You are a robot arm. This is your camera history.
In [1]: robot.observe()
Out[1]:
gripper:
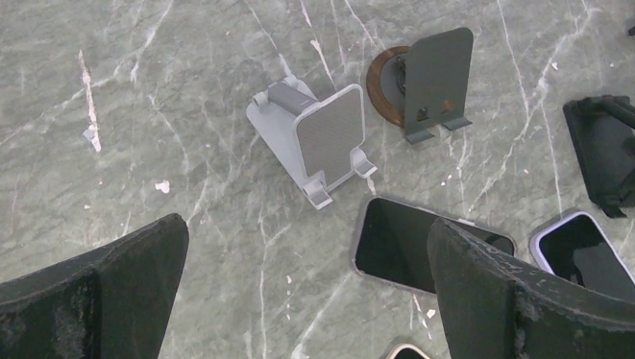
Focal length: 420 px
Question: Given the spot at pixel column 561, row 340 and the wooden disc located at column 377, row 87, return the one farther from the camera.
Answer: the wooden disc located at column 377, row 87

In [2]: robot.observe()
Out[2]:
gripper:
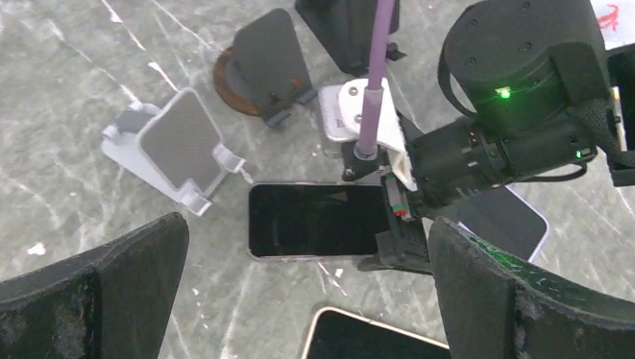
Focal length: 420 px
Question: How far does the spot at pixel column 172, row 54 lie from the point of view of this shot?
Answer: 44.1 cm

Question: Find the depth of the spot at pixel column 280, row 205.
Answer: 39.5 cm

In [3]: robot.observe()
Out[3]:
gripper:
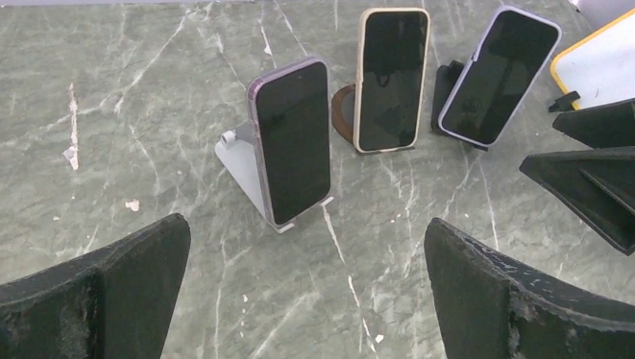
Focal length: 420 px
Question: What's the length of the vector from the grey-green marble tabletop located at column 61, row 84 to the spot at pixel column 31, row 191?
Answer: 12.3 cm

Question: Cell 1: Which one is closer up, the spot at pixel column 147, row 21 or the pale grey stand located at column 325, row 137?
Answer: the pale grey stand located at column 325, row 137

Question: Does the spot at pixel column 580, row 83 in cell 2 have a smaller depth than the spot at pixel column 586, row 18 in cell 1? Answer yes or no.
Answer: yes

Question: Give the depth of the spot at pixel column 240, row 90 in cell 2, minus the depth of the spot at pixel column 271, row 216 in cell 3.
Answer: 5.9 cm

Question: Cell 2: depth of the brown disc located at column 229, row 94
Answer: 43.1 cm

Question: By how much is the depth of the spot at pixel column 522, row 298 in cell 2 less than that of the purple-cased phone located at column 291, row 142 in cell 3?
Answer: 26.3 cm

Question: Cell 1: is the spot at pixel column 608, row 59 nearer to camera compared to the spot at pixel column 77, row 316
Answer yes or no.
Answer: no

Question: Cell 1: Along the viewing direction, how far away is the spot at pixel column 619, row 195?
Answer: 41.1 cm

